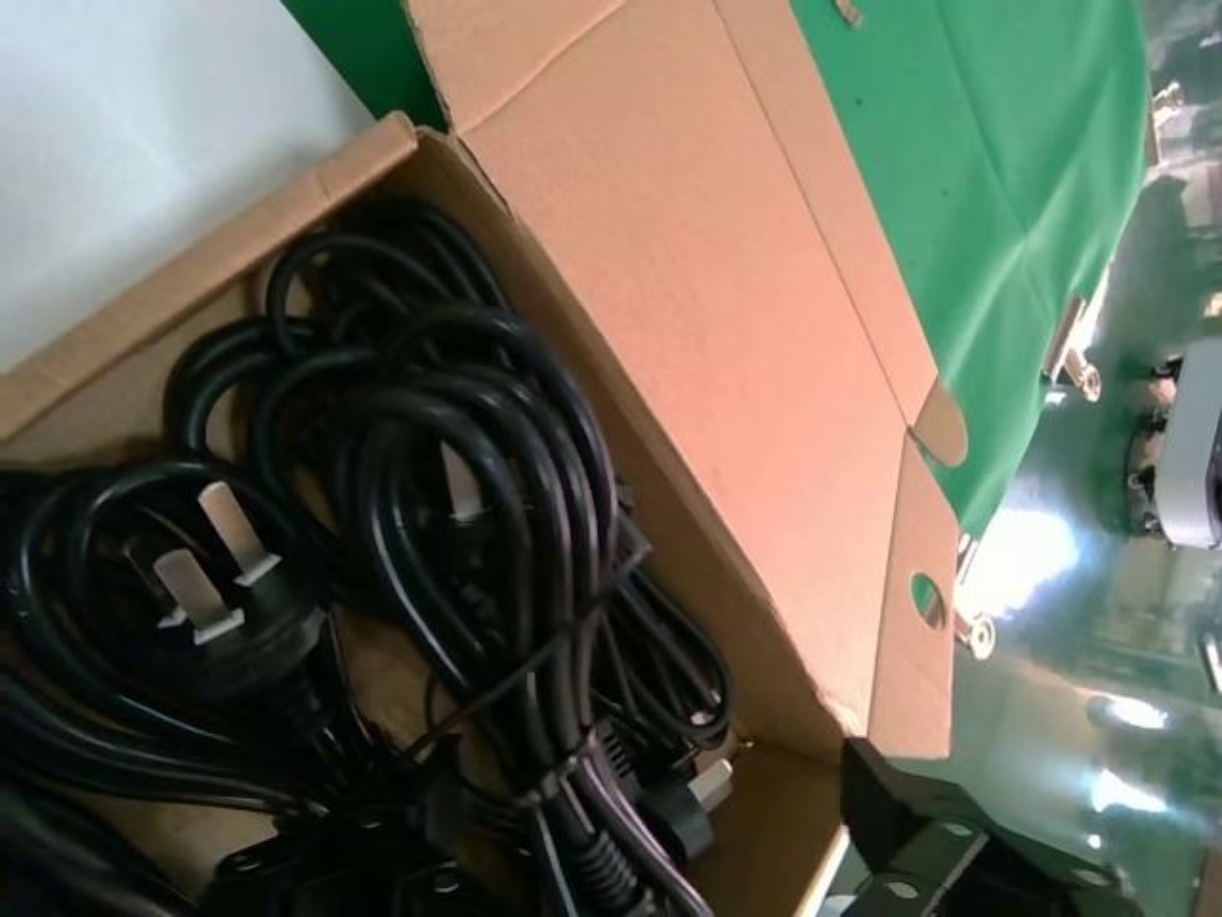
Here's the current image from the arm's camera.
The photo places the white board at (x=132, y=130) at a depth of 160 mm.
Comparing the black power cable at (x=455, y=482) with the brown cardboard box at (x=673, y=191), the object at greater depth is the brown cardboard box.
